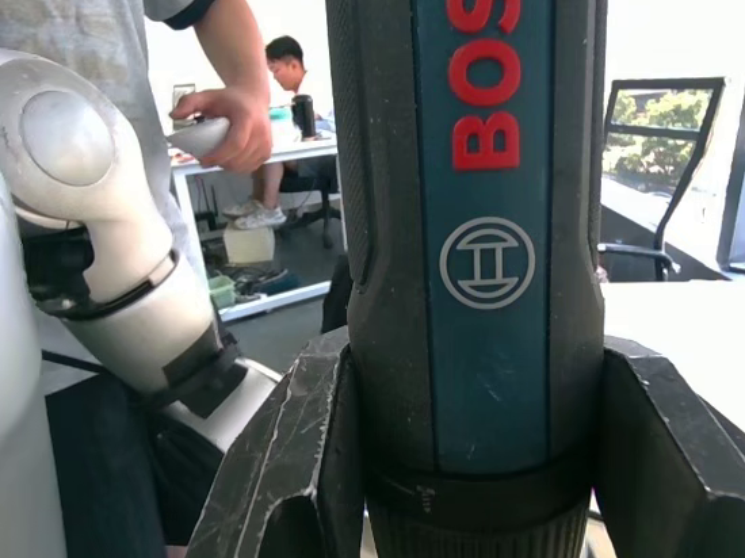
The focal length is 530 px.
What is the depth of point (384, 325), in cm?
7.0
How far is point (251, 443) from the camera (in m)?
0.063
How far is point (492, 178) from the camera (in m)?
0.063
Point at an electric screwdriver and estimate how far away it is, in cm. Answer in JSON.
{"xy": [467, 77], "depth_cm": 6.1}
